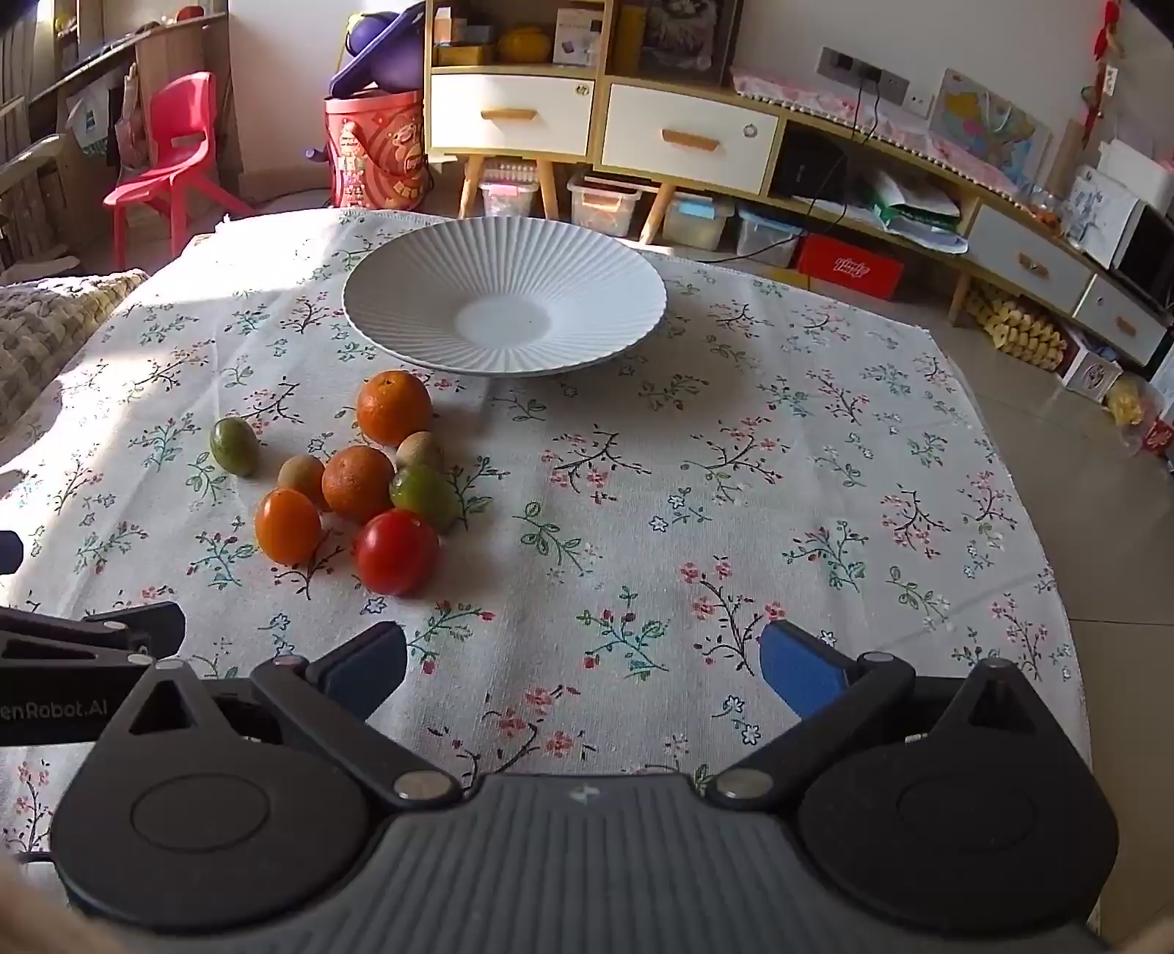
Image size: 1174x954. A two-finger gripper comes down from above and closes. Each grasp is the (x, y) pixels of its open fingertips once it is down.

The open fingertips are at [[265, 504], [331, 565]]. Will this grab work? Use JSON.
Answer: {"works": true}

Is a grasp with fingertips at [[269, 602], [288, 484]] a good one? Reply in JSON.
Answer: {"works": false, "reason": "blocked"}

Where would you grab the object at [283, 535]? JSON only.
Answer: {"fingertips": [[236, 532], [351, 549]]}

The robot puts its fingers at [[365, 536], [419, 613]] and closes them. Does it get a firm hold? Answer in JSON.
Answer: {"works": true}

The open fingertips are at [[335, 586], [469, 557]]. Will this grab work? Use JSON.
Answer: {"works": true}

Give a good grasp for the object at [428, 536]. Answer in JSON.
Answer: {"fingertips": [[343, 580], [457, 551]]}

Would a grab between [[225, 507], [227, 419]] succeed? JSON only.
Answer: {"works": true}

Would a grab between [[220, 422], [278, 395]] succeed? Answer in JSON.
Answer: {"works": false, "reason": "misses"}

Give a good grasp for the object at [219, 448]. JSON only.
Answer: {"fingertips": [[203, 476], [274, 436]]}

